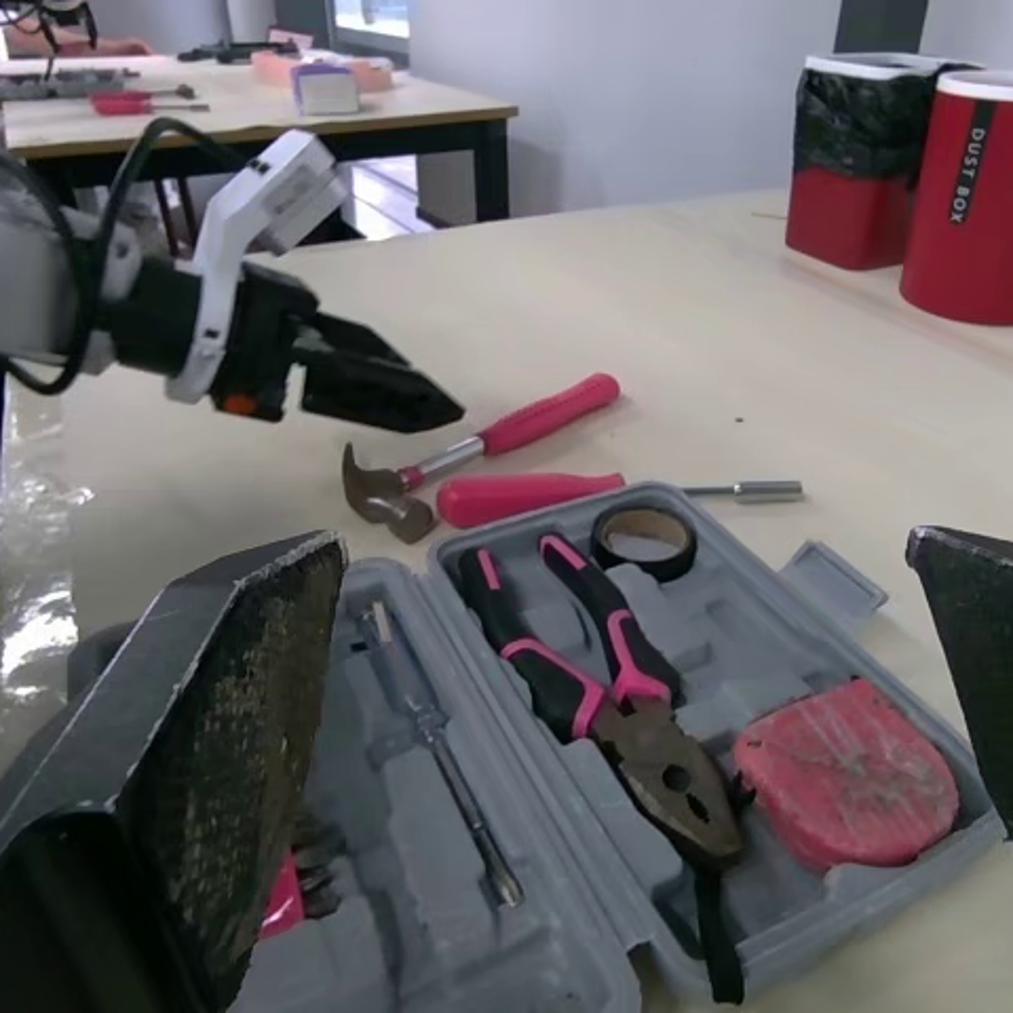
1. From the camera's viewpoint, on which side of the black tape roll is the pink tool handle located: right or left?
left
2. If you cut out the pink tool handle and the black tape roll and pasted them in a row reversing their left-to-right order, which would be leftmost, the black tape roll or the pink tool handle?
the black tape roll
